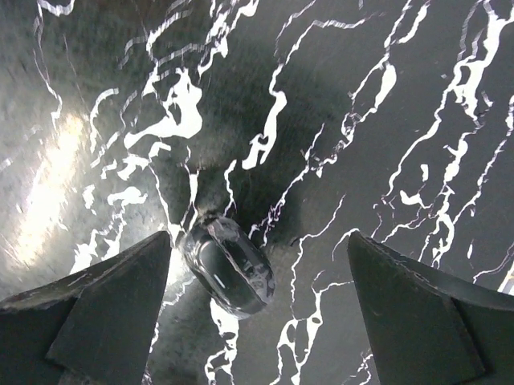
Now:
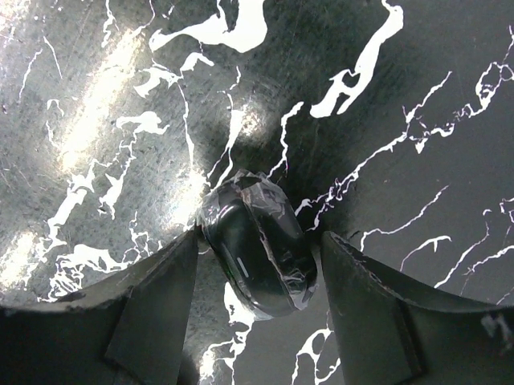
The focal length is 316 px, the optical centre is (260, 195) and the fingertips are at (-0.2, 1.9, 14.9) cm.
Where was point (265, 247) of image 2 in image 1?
[231, 262]
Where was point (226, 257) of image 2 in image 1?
[206, 276]
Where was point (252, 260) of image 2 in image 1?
[224, 274]
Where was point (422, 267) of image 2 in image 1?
[346, 254]
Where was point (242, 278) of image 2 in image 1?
[221, 290]
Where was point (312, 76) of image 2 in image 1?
[238, 143]
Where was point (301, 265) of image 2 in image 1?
[259, 269]
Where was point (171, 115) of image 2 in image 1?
[147, 188]
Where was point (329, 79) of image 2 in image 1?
[249, 143]
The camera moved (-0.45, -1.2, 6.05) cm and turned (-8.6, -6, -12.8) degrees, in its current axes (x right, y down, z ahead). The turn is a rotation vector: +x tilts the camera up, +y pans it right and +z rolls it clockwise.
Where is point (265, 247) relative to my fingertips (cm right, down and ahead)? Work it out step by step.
In image 1: (231, 262)
Lens distortion: small
With the camera's turn undone = (231, 262) rotated by (8.6, 6, 12.8) degrees = (256, 210)
Shift in y = 210 - 247 = -37 px
Pixels from centre = 210 - 195 = 15 px
Depth = (focal length * move down - pixels from centre * move ahead) / shift = (316 * (-1.2) - 15 * 6.05) / (-37) = (-379.2 - 90.75) / (-37) = -469.95 / (-37) = 12.7 cm
Right of the camera = (x - centre x) * depth / focal length = (265 - 260) * 12.7 / 316 = 0.2 cm
Down from the camera = (y - centre y) * depth / focal length = (247 - 195) * 12.7 / 316 = 2.1 cm
Offset = (right, down, depth) - fingertips = (0.2, 2.1, 12.7) - (-0.2, 1.9, 14.9) = (0.4, 0.2, -2.2) cm
Between the fingers? maybe
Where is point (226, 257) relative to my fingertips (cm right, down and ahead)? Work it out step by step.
In image 1: (206, 276)
Lens distortion: small
With the camera's turn undone = (206, 276) rotated by (8.6, 6, 12.8) degrees = (230, 217)
Shift in y = 217 - 257 = -40 px
Pixels from centre = 217 - 195 = 22 px
Depth = (focal length * move down - pixels from centre * move ahead) / shift = (316 * (-1.2) - 22 * 6.05) / (-40) = (-379.2 - 133.1) / (-40) = -512.3 / (-40) = 12.8 cm
Right of the camera = (x - centre x) * depth / focal length = (226 - 260) * 12.8 / 316 = -1.4 cm
Down from the camera = (y - centre y) * depth / focal length = (257 - 195) * 12.8 / 316 = 2.5 cm
Offset = (right, down, depth) - fingertips = (-1.4, 2.5, 12.8) - (-0.2, 1.9, 14.9) = (-1.2, 0.6, -2.1) cm
Between the fingers? maybe
